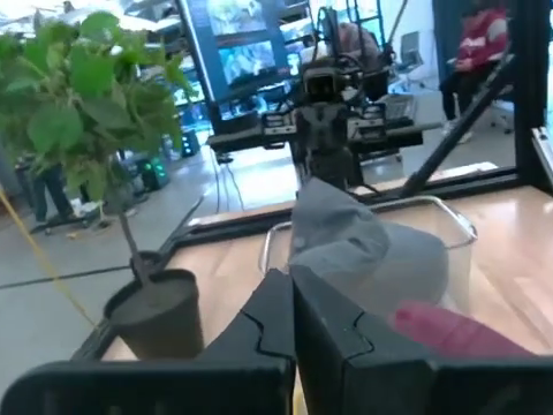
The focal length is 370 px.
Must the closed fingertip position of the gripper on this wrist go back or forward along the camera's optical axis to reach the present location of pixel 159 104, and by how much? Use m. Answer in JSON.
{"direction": "forward", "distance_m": 0.286}

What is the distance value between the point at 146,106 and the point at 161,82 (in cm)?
3.2

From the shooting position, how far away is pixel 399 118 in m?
1.157

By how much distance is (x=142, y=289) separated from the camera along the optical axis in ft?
1.627

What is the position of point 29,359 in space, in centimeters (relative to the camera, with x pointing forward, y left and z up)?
(212.9, 149.7, -91.7)

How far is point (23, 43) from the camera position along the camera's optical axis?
0.332 m

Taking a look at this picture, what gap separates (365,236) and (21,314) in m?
3.104

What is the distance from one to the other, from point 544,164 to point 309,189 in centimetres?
45.3

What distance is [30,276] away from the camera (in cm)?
331.8

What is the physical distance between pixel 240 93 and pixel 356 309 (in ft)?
4.756

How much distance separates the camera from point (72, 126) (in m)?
0.371

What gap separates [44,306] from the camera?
273.4 cm

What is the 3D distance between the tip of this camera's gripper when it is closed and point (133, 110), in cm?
34.5

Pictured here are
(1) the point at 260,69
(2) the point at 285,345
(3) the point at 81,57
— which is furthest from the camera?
(1) the point at 260,69

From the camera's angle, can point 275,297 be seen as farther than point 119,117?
No

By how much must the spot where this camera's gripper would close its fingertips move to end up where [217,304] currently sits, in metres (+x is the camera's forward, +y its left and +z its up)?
(0.484, 0.099, -0.136)

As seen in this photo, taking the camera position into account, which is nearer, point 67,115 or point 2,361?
point 67,115

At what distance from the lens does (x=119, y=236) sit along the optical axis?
150.35 inches

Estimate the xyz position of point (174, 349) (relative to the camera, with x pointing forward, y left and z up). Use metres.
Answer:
(0.440, 0.123, -0.172)

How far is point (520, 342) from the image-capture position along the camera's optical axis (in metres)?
0.397

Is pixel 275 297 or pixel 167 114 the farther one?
pixel 167 114

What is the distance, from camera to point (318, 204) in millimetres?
517

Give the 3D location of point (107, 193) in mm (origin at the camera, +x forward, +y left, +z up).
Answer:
(419, 196, 17)

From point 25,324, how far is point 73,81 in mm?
2860

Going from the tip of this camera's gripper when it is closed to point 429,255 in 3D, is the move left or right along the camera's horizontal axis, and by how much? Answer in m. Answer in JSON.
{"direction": "right", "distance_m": 0.167}

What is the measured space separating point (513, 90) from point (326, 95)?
0.369 metres

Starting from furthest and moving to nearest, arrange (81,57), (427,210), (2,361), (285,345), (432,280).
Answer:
(2,361)
(427,210)
(432,280)
(81,57)
(285,345)
